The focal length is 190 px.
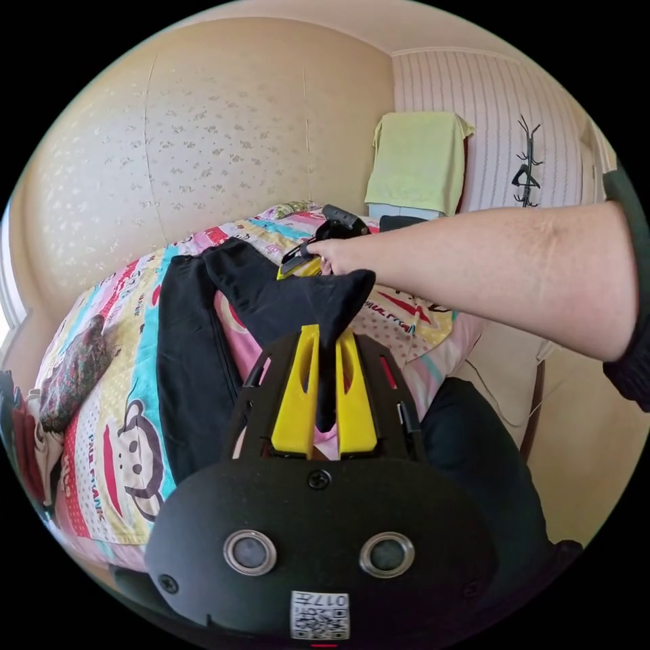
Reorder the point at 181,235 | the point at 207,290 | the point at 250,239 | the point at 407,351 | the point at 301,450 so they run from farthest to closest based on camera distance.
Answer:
the point at 181,235 > the point at 250,239 > the point at 207,290 > the point at 407,351 > the point at 301,450

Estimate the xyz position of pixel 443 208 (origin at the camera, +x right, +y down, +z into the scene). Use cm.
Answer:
(111.6, -118.8, 140.3)

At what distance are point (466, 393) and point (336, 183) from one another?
2.196 m

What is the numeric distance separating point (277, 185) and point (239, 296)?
1.534 meters

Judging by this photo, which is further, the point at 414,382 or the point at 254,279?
the point at 254,279

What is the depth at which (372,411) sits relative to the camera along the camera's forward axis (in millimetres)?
73

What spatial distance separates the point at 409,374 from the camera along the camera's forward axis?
294mm

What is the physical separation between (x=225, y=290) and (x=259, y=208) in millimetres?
1388

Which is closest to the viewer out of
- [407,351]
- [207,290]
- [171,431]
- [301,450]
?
[301,450]

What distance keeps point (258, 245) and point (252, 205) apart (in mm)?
944

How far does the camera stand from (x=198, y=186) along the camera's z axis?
3.366ft

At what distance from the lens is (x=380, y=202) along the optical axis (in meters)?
1.855

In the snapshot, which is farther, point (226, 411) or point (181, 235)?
point (181, 235)

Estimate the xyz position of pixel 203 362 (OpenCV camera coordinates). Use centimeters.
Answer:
(-23.2, 5.7, 30.9)

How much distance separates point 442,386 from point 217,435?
1.275ft

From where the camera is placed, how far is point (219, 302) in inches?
19.36

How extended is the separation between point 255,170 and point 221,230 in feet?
2.068

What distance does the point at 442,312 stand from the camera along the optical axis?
0.397 m

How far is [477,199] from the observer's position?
1.421 meters

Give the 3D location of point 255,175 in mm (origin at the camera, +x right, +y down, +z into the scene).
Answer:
(-615, -1333, 1228)

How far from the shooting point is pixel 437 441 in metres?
0.246

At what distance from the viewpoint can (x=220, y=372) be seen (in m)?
0.294

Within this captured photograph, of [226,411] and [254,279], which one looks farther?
[254,279]
